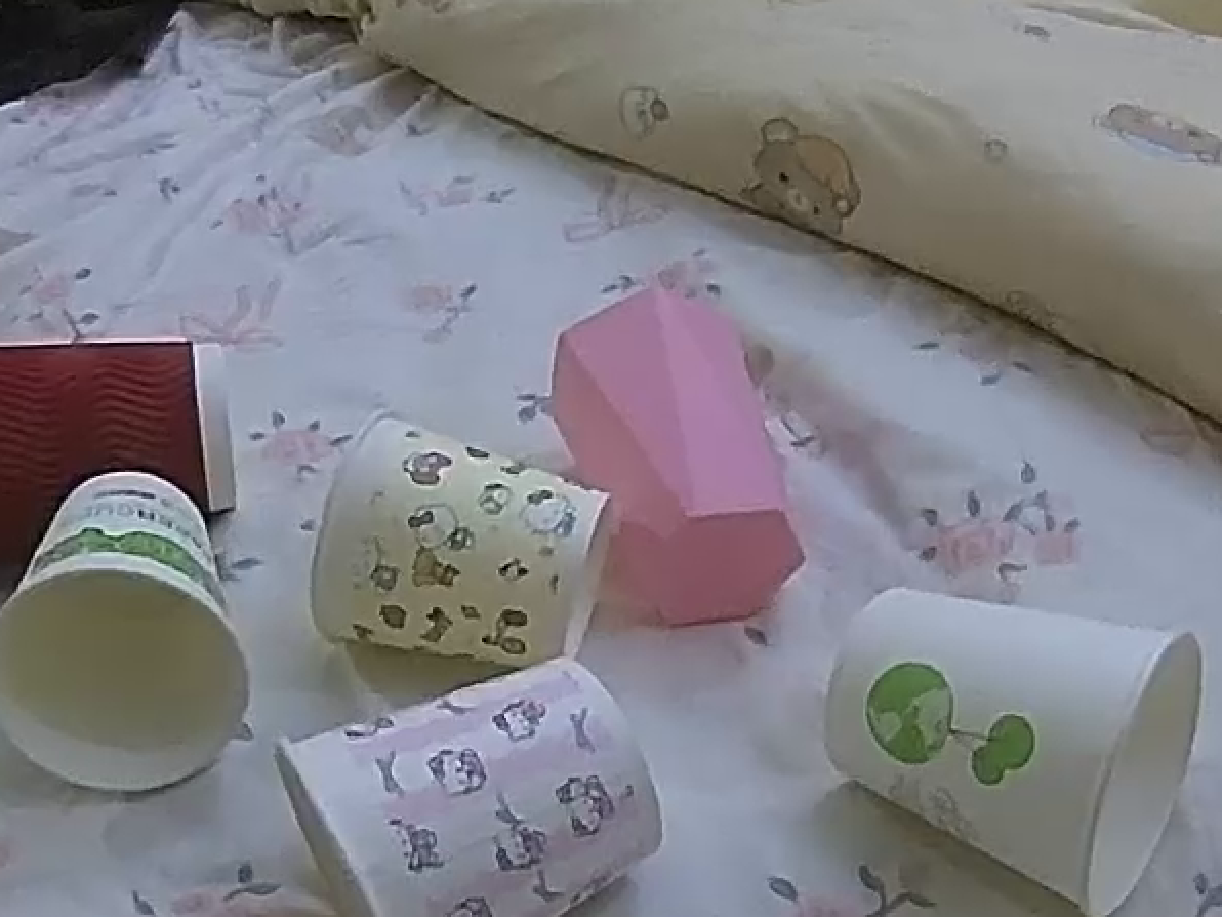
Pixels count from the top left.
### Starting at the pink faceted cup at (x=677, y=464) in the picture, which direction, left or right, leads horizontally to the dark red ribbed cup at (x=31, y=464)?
left

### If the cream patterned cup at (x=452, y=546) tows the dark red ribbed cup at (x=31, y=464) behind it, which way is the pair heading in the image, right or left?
right

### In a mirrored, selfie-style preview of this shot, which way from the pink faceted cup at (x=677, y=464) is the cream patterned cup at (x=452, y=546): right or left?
right

